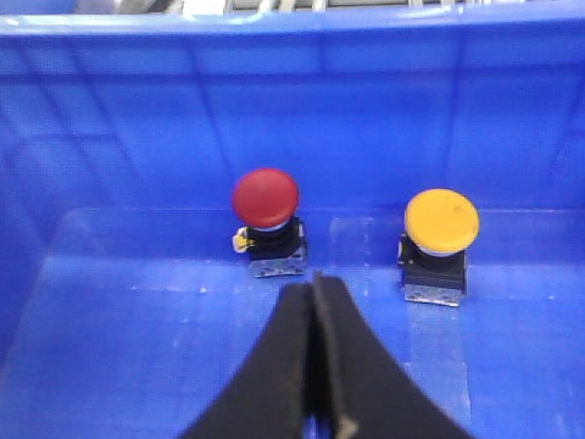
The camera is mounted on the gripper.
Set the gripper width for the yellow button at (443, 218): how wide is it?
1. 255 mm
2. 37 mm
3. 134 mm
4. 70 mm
2.
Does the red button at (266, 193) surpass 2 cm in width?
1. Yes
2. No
1.
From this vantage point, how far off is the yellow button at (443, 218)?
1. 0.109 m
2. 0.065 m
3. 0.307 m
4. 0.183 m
3.
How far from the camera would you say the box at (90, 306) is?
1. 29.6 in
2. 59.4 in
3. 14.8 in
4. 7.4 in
3.
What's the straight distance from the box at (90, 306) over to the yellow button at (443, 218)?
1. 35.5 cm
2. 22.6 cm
2.
